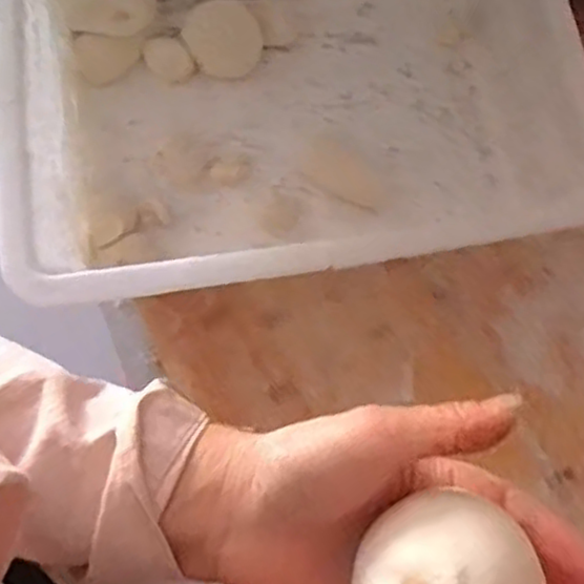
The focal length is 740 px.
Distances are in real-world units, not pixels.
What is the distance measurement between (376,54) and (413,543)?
0.499 meters

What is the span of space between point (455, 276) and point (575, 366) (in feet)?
0.392

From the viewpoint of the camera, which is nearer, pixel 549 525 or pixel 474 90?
pixel 549 525

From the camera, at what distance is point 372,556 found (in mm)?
283

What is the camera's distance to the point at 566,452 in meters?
0.575

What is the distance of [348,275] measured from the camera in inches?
24.12

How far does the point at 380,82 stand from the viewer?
65.2 centimetres

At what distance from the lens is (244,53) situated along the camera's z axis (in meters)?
0.641

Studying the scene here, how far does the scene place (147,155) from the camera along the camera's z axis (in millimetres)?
631

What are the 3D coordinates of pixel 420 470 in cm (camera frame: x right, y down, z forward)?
(5.4, 7.3, 31.4)

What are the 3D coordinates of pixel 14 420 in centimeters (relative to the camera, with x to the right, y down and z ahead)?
(-11.4, 5.2, 31.5)

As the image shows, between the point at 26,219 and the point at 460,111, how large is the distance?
14.85 inches

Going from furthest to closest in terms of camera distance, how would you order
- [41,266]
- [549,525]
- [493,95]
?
[493,95] → [41,266] → [549,525]

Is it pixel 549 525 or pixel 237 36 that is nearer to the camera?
pixel 549 525

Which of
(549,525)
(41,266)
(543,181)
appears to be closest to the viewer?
(549,525)

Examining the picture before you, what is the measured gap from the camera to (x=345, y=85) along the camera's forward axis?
649mm

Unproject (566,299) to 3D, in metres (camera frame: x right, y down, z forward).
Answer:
(0.232, 0.006, 0.620)

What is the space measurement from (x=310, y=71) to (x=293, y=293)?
0.667ft

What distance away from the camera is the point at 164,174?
619 mm

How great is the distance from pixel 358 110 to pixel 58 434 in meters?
0.431

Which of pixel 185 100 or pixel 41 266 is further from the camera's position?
pixel 185 100

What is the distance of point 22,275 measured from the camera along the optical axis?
48.1 centimetres
